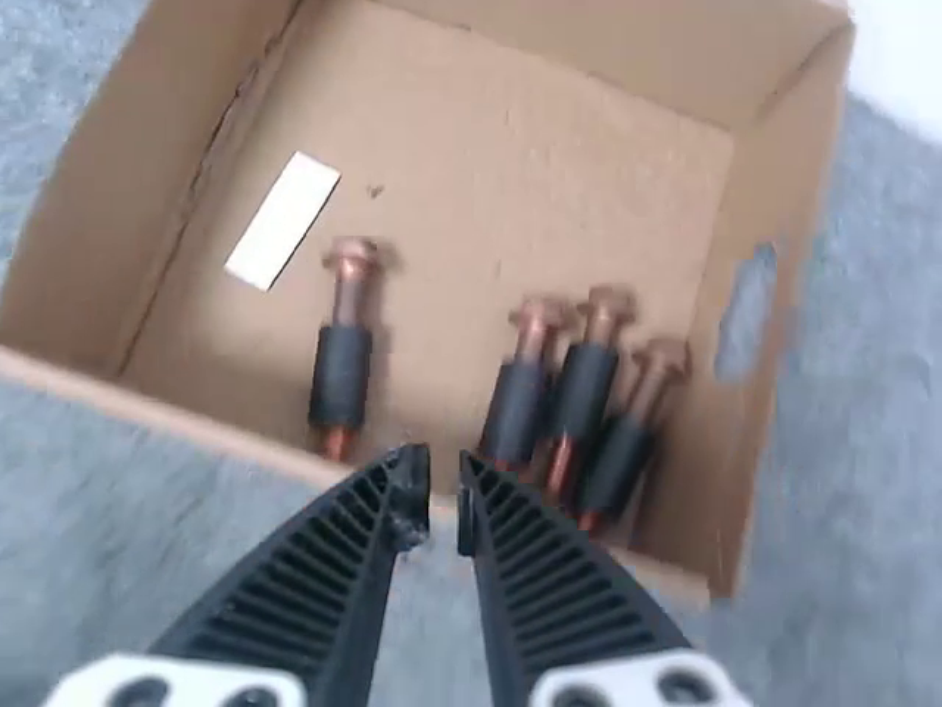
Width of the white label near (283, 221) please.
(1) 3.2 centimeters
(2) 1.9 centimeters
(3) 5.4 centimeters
(2) 1.9 centimeters
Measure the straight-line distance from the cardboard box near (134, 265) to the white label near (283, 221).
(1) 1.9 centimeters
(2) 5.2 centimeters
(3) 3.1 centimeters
(2) 5.2 centimeters
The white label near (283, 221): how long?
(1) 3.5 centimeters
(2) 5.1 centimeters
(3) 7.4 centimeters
(2) 5.1 centimeters
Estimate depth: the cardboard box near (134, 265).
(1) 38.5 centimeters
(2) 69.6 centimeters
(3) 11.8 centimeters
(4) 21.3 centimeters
(4) 21.3 centimeters
